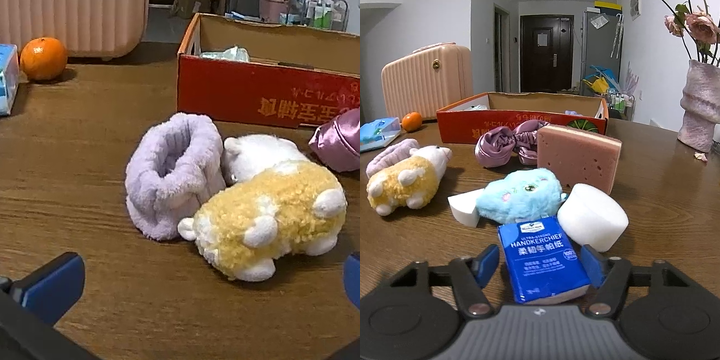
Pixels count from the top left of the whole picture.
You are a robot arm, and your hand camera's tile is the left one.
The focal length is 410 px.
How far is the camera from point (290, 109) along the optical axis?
41.7 cm

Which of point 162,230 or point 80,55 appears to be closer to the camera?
point 162,230

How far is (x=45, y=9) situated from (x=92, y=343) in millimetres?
475

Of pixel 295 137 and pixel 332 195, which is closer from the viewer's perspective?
pixel 332 195

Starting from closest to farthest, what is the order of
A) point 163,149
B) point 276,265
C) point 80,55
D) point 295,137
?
point 276,265 < point 163,149 < point 295,137 < point 80,55

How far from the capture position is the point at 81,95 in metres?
0.480

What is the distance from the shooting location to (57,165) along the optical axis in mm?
351

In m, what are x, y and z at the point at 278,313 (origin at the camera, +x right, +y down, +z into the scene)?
(0.058, 0.081, 0.232)

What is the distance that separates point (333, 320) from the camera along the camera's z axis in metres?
0.226

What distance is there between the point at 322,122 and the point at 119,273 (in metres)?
0.282

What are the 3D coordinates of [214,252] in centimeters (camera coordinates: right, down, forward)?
(2.0, 4.3, 23.8)

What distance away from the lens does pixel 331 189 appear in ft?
0.795

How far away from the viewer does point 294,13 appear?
2.136 meters

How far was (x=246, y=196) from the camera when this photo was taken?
24.0cm

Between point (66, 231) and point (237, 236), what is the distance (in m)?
0.127

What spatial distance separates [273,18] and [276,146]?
2.587 m

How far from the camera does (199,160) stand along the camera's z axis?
27.4 centimetres
